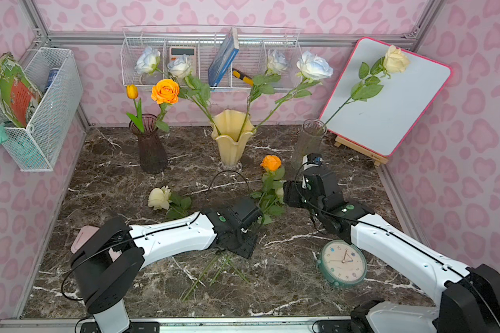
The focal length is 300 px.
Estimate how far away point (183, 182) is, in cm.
105.8
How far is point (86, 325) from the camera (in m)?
0.765
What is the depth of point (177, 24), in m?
0.957
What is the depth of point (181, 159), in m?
1.120
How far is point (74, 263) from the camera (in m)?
0.489
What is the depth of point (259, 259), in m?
0.879
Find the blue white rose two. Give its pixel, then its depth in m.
(276, 62), 0.838 m
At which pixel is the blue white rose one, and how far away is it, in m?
(148, 62), 0.805 m
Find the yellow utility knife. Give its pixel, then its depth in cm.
(245, 79), 99.2 cm
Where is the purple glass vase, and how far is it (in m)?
(153, 154), 1.014 m
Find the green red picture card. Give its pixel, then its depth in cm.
(16, 91), 76.2 cm
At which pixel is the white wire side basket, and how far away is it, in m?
(36, 147), 0.745 m
